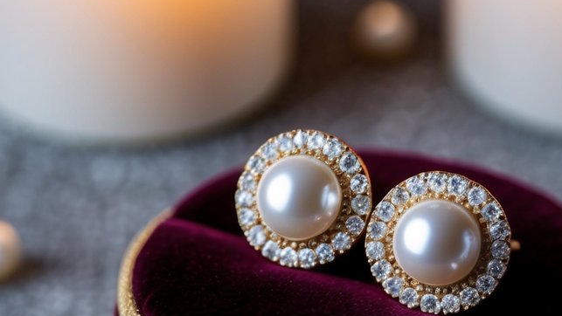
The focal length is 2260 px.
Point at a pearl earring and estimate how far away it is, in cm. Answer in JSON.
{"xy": [439, 242], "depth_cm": 24.9}
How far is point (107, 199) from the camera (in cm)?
30.6
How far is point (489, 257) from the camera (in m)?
0.25
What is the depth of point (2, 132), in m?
0.32
